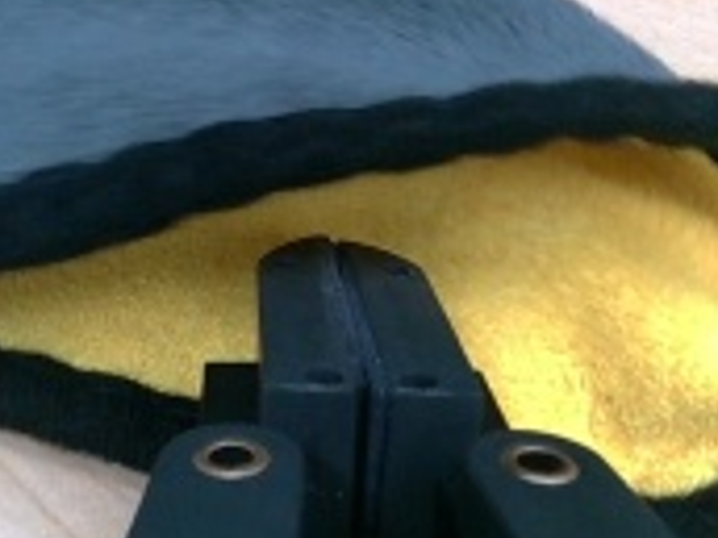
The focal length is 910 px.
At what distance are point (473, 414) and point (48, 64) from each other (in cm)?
7.1

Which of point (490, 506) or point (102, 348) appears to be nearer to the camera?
point (490, 506)

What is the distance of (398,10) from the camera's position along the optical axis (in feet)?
0.410

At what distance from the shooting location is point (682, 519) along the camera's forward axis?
0.310 feet

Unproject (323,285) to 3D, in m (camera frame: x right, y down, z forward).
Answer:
(-0.004, 0.002, 0.094)

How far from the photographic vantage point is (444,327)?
0.283ft

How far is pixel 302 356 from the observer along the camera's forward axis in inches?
3.16

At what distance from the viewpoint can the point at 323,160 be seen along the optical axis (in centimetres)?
10.5

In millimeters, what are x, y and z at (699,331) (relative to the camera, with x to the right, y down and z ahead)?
(37, 7, 104)

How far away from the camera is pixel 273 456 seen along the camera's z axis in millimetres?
71

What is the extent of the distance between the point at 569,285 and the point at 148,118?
0.052 m

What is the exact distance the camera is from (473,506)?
0.070m

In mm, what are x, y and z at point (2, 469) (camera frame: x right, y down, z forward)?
(-42, 24, 102)

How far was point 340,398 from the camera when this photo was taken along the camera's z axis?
7.6 centimetres

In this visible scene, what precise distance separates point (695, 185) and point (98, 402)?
76 millimetres

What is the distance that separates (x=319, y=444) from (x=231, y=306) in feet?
0.088

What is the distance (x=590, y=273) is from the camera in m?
0.106

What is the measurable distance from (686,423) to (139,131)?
68 millimetres

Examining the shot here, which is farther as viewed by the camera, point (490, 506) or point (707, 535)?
point (707, 535)
